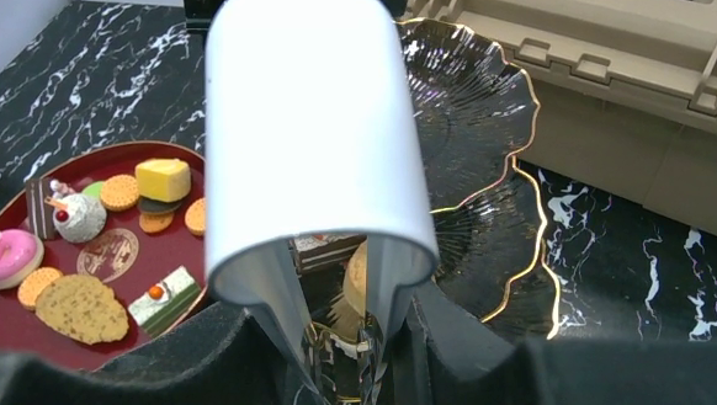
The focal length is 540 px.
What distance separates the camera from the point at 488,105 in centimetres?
28.5

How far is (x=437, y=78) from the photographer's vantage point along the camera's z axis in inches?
11.63

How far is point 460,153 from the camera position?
277 millimetres

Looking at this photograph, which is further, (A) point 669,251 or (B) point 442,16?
(A) point 669,251

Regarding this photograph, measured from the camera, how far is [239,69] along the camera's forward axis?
0.095m

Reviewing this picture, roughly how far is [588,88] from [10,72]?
0.862m

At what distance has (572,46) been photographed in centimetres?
42.4

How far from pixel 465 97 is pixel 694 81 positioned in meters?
0.211

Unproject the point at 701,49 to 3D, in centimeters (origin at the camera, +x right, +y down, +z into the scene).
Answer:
(24.5, -10.9, 37.3)

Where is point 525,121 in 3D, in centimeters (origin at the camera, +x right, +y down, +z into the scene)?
(8.9, -4.3, 28.2)

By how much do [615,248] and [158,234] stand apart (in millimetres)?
487

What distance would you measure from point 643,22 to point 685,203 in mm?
193

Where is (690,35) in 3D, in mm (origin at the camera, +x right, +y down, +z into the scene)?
(238, -120, 375)

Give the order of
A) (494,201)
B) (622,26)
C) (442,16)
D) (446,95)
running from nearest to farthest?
(494,201) < (446,95) < (622,26) < (442,16)

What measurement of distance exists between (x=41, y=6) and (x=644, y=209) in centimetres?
103.1

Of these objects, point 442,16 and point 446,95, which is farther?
point 442,16

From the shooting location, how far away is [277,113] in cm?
8.7

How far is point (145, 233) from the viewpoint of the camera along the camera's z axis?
610 millimetres

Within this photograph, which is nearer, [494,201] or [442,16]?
[494,201]

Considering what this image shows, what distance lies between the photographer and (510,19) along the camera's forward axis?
0.447 meters

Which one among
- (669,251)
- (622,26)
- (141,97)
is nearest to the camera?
(622,26)

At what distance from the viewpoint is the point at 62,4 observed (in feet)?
3.303

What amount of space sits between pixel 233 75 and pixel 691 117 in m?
0.405
